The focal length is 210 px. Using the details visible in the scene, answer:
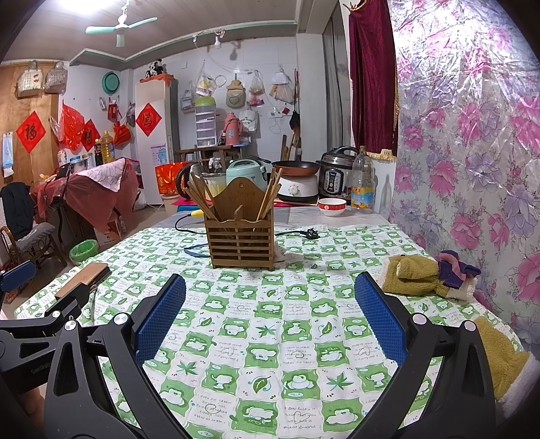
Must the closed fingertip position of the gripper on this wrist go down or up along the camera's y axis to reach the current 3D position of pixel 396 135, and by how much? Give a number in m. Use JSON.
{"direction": "up", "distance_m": 0.345}

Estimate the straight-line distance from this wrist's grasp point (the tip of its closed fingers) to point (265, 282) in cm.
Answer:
28.6

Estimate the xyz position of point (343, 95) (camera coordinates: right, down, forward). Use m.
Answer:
(0.852, -1.401, 2.026)

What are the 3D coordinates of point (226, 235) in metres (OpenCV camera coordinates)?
(-0.095, 0.043, 0.438)

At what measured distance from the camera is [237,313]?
31.2cm

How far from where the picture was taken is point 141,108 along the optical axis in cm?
203.4

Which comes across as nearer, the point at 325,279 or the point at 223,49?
the point at 325,279

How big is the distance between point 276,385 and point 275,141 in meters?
2.542

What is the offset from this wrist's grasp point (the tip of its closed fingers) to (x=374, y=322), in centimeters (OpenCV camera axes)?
(4.5, 1.1, -5.3)

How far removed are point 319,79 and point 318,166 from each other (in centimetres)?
163.1

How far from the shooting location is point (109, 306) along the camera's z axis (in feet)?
0.918

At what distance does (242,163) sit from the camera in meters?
1.100

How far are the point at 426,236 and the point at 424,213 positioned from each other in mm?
78

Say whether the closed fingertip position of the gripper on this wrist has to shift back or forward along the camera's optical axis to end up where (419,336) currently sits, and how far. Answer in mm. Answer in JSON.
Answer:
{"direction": "back", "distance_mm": 81}

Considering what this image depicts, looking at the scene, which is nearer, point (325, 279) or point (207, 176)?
point (325, 279)

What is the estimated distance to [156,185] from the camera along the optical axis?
2465 mm

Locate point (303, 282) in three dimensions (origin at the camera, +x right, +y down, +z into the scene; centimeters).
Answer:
(6.3, 13.0, 38.7)

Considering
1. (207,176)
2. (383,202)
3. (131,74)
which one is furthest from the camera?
(131,74)

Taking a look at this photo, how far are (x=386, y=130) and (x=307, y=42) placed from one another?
201.6 cm

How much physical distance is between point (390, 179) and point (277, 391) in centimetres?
92.4

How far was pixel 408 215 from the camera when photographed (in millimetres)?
655

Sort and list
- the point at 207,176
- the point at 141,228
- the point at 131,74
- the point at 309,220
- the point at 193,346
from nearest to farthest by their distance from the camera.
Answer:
the point at 193,346 → the point at 309,220 → the point at 207,176 → the point at 141,228 → the point at 131,74

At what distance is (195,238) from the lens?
2.074 ft

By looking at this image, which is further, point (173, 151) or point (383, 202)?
point (173, 151)

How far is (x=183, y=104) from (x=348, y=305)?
2.847 m

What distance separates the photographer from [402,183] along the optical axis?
26.13 inches

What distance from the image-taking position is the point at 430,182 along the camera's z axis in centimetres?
50.7
